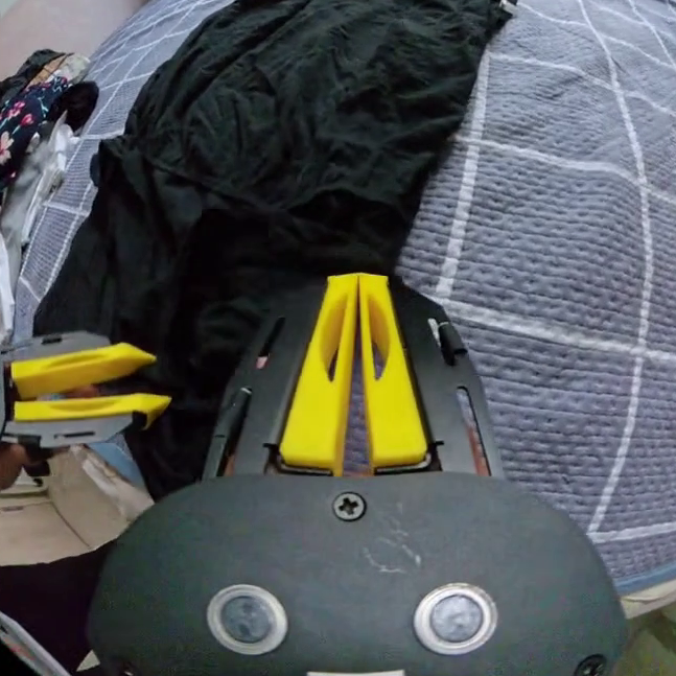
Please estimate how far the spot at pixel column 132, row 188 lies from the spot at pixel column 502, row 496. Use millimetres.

338 millimetres.

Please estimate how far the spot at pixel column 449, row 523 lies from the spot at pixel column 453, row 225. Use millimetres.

175 millimetres.

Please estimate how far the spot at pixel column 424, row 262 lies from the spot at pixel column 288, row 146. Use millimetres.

140 millimetres.

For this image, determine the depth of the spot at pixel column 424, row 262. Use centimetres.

17.5 centimetres.

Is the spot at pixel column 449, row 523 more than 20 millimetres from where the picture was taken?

Yes.

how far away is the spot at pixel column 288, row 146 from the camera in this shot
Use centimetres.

19.4 centimetres.

